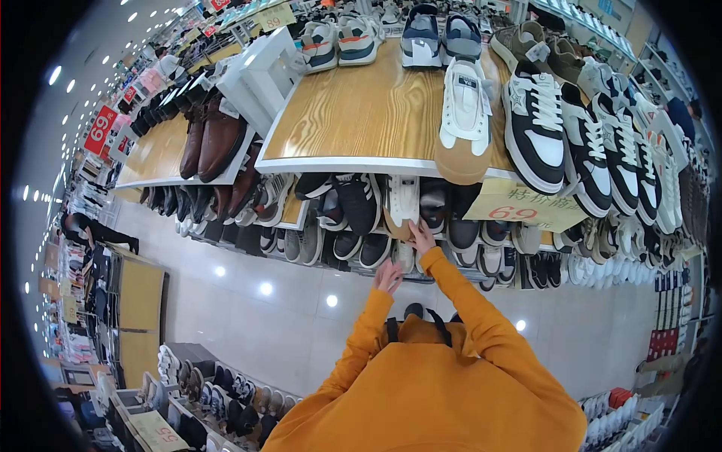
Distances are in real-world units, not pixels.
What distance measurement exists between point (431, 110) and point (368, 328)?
0.468 m

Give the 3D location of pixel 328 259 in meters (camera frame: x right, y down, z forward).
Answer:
(-0.199, 0.111, 1.082)

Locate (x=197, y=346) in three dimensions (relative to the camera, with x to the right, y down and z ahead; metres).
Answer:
(-1.432, 0.917, 1.345)

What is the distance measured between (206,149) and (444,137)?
0.475m

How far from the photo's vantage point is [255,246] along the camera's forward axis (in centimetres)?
130.4

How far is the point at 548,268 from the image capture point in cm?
84.2

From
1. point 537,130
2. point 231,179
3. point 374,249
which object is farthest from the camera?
point 374,249

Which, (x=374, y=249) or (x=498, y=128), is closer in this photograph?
(x=498, y=128)

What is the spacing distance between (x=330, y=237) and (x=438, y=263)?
622 millimetres

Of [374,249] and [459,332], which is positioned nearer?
[459,332]

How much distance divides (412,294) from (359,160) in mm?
1126

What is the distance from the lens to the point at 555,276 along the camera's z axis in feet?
2.760

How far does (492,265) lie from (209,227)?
1.352 meters

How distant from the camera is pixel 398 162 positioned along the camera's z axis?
1.182ft

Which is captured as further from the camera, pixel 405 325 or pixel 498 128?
pixel 405 325

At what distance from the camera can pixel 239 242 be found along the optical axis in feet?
4.033

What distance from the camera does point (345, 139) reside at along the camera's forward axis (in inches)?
15.31

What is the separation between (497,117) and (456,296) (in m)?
0.383

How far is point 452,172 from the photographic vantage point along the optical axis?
304 millimetres

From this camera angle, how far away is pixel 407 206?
1.924ft

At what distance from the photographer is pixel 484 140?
293mm

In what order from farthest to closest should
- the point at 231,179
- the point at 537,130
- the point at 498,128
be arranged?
the point at 231,179 → the point at 498,128 → the point at 537,130

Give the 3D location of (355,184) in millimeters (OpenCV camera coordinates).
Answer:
(-37, -129, 573)
